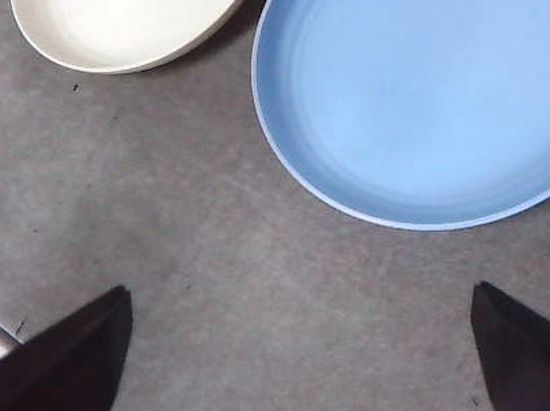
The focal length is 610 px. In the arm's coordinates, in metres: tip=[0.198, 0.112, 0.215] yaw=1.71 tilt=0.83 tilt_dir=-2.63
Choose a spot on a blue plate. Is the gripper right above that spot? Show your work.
Blue plate: pixel (451, 41)
Where the gripper would land: (449, 367)
Gap right in the picture ≈ 0.017 m
Gap up in the picture ≈ 0.169 m
Picture right, in the arm's axes = (cos(yaw), sin(yaw)) = (cos(1.71), sin(1.71)) = (-0.139, 0.990)
Picture up, in the arm's axes = (-sin(yaw), cos(yaw)) = (-0.990, -0.139)
Move = gap right × picture right + gap up × picture up = 0.017 × (-0.139, 0.990) + 0.169 × (-0.990, -0.139) = (-0.170, -0.007) m
Target = tip + move = (0.198, 0.112) + (-0.170, -0.007) = (0.028, 0.105) m
Length of the move = √((-0.170)² + (-0.007)²) = 0.170 m
Lined up (within 0.02 m)? 0.170 ≥ 0.02, so no
